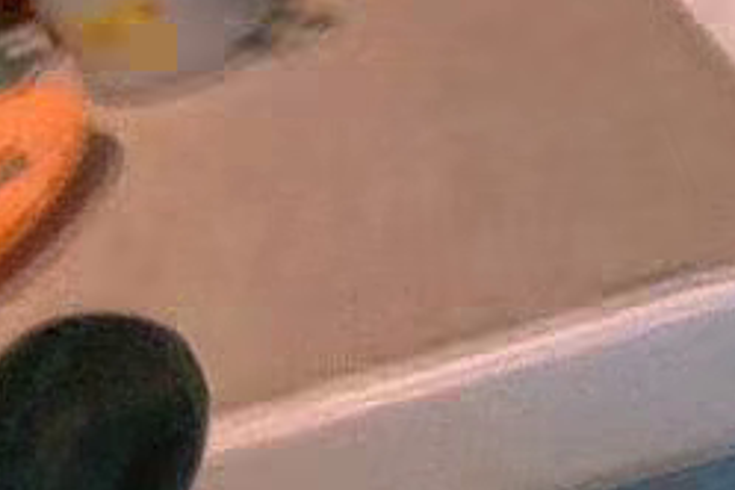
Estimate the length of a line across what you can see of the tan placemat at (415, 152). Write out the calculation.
True size ≈ 17.3 cm
Endpoints: (132, 232), (729, 65)
Size in the image = sqrt((729 - 132)^2 + (232 - 65)^2) = 620 px
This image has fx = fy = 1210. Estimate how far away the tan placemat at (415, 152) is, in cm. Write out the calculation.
Distance = focal length * true size / size in the image = 1210 * 17.3 / 620 = 33.8 cm
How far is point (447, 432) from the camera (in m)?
0.241
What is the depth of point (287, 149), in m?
0.366
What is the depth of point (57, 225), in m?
0.362
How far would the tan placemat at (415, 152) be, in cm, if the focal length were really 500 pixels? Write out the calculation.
Distance = focal length * true size / size in the image = 500 * 17.3 / 620 = 14.0 cm
